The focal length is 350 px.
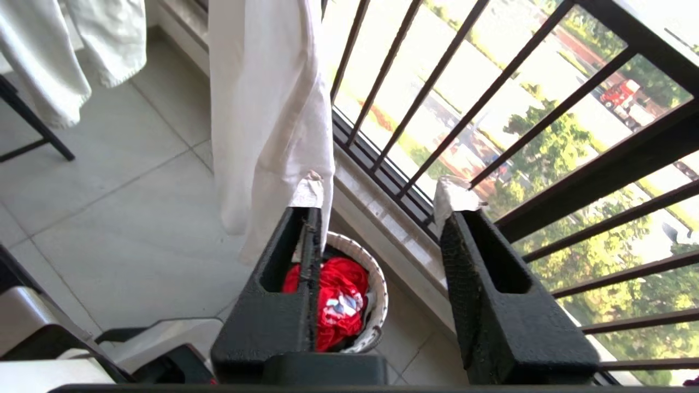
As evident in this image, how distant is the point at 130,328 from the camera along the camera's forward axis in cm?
95.5

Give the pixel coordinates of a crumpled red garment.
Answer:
(332, 300)
